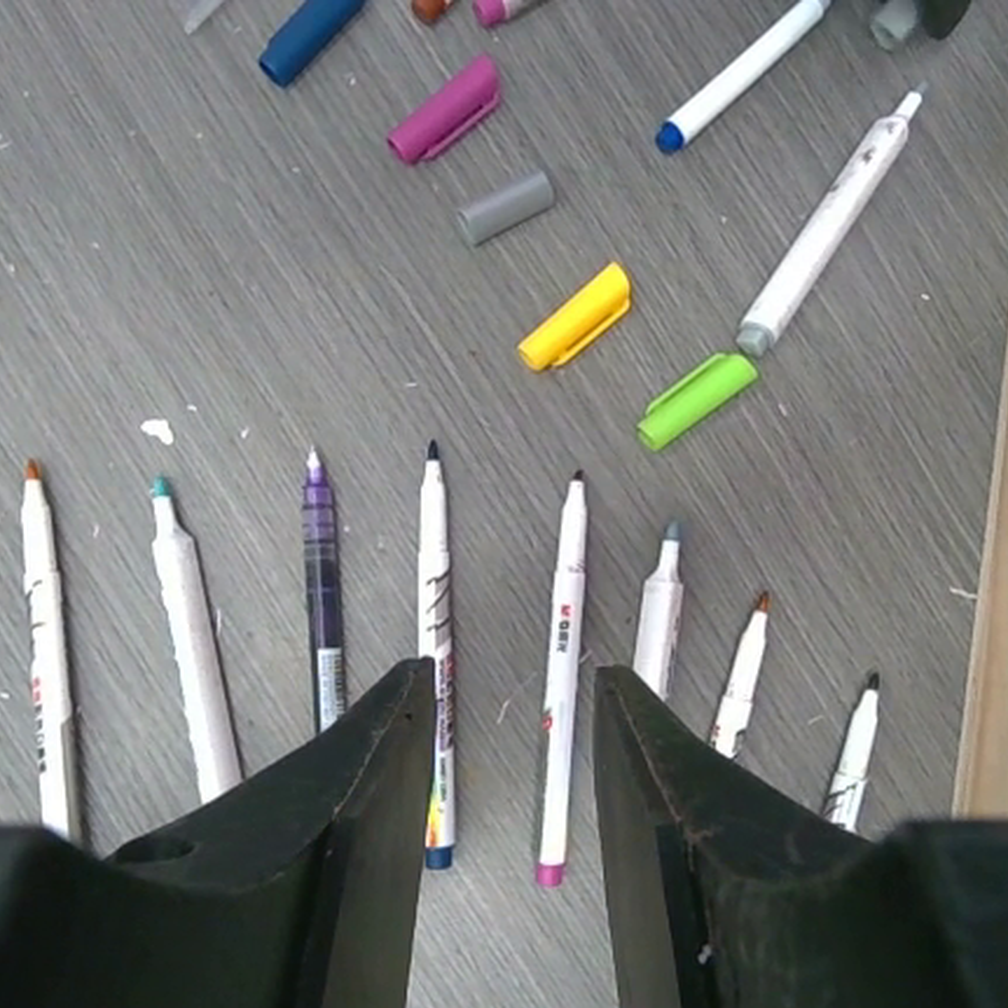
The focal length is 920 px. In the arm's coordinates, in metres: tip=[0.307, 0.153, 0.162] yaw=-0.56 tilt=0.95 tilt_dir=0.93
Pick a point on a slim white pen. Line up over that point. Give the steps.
Slim white pen: at (206, 714)
Going straight down, the gripper lands at: (470, 659)
Error right in the image: about -0.082 m
Error up in the image: about -0.016 m
Image right, in the arm's axes = (cos(yaw), sin(yaw)) = (cos(-0.56), sin(-0.56)) = (0.847, -0.531)
Image up, in the arm's axes = (-sin(yaw), cos(yaw)) = (0.531, 0.847)
Move = error right * image right + error up * image up = -0.082 * (0.847, -0.531) + (-0.016) * (0.531, 0.847) = (-0.078, 0.030) m
New position = tip + move = (0.307, 0.153) + (-0.078, 0.030) = (0.229, 0.183) m
Length of the move = sqrt((-0.078)^2 + 0.030^2) = 0.084 m
Already lined up (within 0.02 m)? 0.084 >= 0.02, so no
